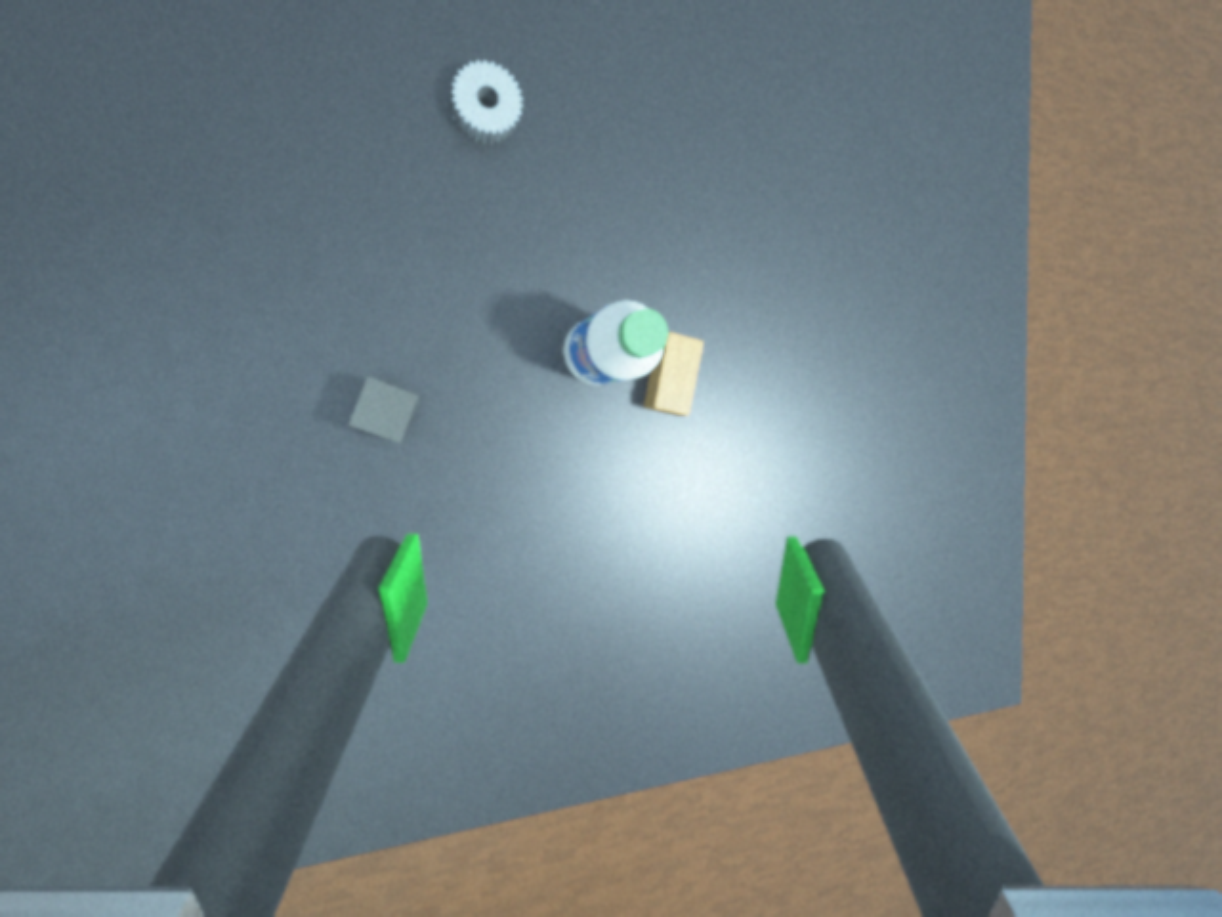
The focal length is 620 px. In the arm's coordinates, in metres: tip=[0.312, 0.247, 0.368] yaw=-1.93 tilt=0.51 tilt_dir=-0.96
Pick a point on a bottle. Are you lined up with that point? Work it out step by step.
Bottle: pixel (615, 344)
Where the gripper would land: (454, 460)
Offset right in the image ≈ 0.096 m
Offset up in the image ≈ 0.080 m
Image right, in the arm's axes = (cos(yaw), sin(yaw)) = (cos(-1.93), sin(-1.93)) = (-0.352, -0.936)
Image up, in the arm's axes = (-sin(yaw), cos(yaw)) = (0.936, -0.352)
Move = offset right × image right + offset up × image up = 0.096 × (-0.352, -0.936) + 0.080 × (0.936, -0.352) = (0.041, -0.118) m
New position = tip + move = (0.312, 0.247) + (0.041, -0.118) = (0.353, 0.129) m
Distance to move = √(0.041² + (-0.118)²) = 0.125 m
Lined up (within 0.02 m)? 0.125 ≥ 0.02, so no
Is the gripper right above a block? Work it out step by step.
Block: pixel (382, 409)
Where the gripper would land: (454, 460)
Offset right in the image ≈ -0.049 m
Offset up in the image ≈ 0.037 m
Image right, in the arm's axes = (cos(yaw), sin(yaw)) = (cos(-1.93), sin(-1.93)) = (-0.352, -0.936)
Image up, in the arm's axes = (-sin(yaw), cos(yaw)) = (0.936, -0.352)
Move = offset right × image right + offset up × image up = -0.049 × (-0.352, -0.936) + 0.037 × (0.936, -0.352) = (0.052, 0.033) m
New position = tip + move = (0.312, 0.247) + (0.052, 0.033) = (0.364, 0.280) m
Distance to move = √(0.052² + 0.033²) = 0.062 m
Lined up (within 0.02 m)? 0.062 ≥ 0.02, so no
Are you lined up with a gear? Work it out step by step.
Gear: pixel (489, 88)
Where the gripper would land: (454, 460)
Offset right in the image ≈ 0.025 m
Offset up in the image ≈ 0.269 m
Image right, in the arm's axes = (cos(yaw), sin(yaw)) = (cos(-1.93), sin(-1.93)) = (-0.352, -0.936)
Image up, in the arm's axes = (-sin(yaw), cos(yaw)) = (0.936, -0.352)
Move = offset right × image right + offset up × image up = 0.025 × (-0.352, -0.936) + 0.269 × (0.936, -0.352) = (0.243, -0.118) m
New position = tip + move = (0.312, 0.247) + (0.243, -0.118) = (0.555, 0.129) m
Distance to move = √(0.243² + (-0.118)²) = 0.270 m
Lined up (within 0.02 m)? 0.270 ≥ 0.02, so no
